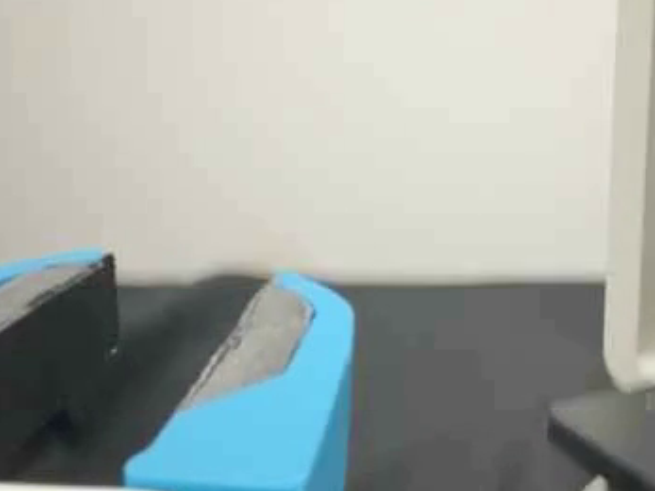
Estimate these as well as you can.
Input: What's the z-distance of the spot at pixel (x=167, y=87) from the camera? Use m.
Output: 0.801 meters.
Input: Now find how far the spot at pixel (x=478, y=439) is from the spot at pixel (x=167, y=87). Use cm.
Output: 47.3 centimeters.
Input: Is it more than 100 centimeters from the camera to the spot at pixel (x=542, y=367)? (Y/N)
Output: N.
